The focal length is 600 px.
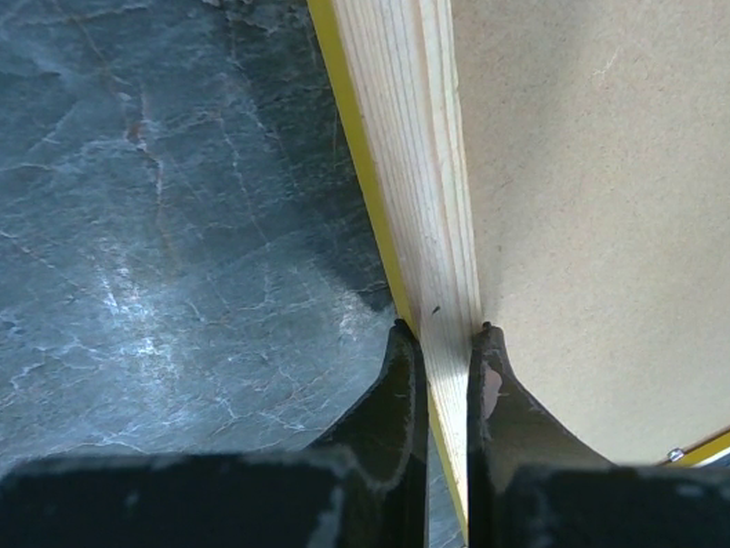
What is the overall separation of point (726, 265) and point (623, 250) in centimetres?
5.7

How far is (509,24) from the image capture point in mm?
98

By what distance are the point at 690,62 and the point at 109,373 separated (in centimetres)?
14.0

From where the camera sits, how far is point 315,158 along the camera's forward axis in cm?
11.0

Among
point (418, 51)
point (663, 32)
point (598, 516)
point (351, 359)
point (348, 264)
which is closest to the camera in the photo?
point (598, 516)

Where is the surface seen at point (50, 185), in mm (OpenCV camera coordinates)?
(-48, -14, 100)

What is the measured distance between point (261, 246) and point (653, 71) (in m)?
0.088

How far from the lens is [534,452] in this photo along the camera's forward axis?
0.072m

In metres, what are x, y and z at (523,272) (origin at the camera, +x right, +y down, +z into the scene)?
(0.042, 0.000, 0.153)

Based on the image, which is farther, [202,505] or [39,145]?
[39,145]

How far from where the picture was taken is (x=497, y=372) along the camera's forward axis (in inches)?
4.15

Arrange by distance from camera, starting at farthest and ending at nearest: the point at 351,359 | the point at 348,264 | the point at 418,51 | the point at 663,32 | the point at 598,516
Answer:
the point at 351,359 > the point at 348,264 > the point at 663,32 > the point at 418,51 > the point at 598,516

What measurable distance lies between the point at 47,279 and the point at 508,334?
11.4 cm

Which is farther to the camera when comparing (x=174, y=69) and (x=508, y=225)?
(x=508, y=225)

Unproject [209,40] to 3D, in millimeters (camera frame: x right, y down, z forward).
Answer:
(-22, -34, 90)

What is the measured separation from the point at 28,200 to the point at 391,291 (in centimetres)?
7.1

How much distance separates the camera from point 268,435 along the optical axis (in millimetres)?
176

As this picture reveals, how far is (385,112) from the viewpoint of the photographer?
9.5 centimetres

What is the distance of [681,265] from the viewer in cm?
17.6

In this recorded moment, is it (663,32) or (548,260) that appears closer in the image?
(663,32)

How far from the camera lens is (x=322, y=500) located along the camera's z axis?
0.034m

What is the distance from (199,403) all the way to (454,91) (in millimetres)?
101

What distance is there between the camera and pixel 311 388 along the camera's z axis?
16.6cm
